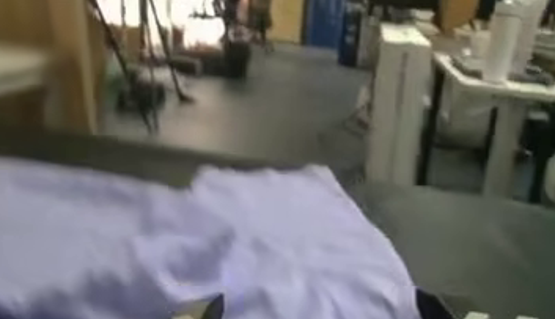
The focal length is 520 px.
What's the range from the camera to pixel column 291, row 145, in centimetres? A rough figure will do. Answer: Approx. 335cm.
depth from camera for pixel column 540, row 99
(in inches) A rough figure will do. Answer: Approx. 48in.
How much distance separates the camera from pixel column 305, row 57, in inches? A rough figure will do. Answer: Approx. 269in.
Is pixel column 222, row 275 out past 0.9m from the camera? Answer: No.
